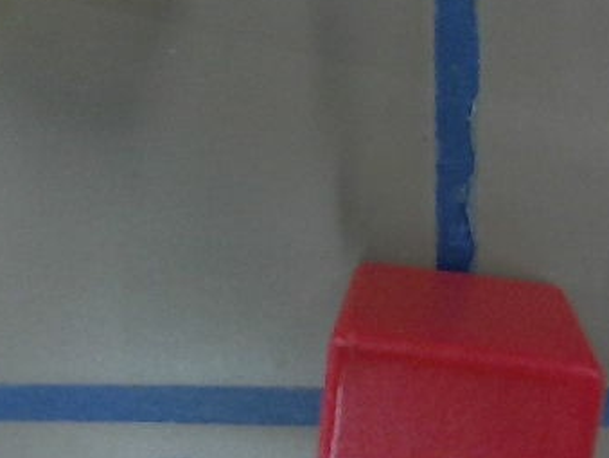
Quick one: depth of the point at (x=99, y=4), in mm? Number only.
193
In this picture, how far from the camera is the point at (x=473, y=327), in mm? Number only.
161
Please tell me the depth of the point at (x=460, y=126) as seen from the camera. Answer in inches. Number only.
7.4
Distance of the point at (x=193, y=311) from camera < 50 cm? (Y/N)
Y
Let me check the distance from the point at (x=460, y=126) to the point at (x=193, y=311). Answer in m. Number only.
0.079
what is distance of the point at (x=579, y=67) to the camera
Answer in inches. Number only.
7.1
